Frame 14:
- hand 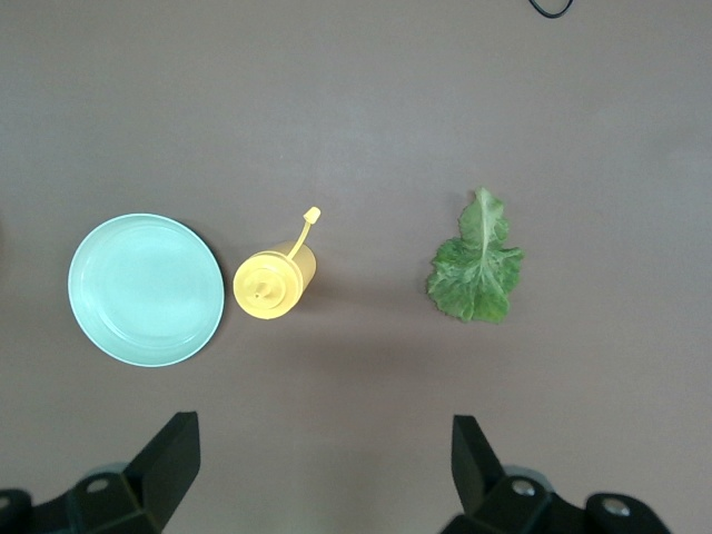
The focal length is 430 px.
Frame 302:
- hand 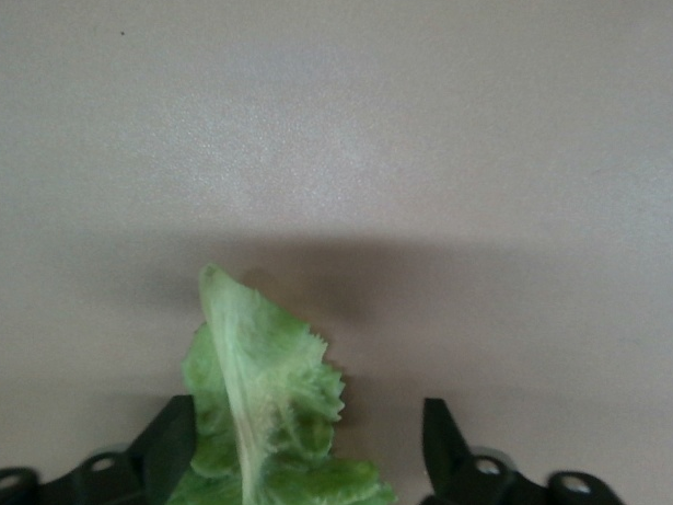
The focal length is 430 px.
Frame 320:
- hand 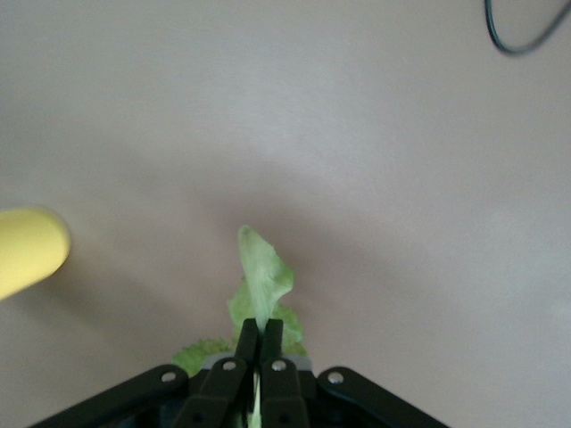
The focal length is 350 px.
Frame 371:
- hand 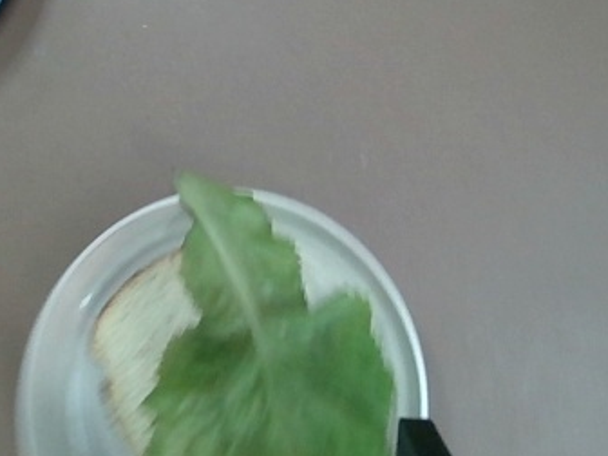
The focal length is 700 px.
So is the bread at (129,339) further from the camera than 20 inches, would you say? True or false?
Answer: False
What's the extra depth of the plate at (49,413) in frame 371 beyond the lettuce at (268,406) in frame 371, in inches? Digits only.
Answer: 3.1
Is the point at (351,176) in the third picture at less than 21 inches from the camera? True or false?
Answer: True
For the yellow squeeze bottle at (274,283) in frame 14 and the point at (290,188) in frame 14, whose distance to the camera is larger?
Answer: point at (290,188) in frame 14
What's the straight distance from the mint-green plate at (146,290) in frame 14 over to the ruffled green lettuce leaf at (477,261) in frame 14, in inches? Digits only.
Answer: 17.0
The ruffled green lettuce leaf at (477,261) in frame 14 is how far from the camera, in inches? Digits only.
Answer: 21.5
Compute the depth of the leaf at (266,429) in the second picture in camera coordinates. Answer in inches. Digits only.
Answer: 5.8
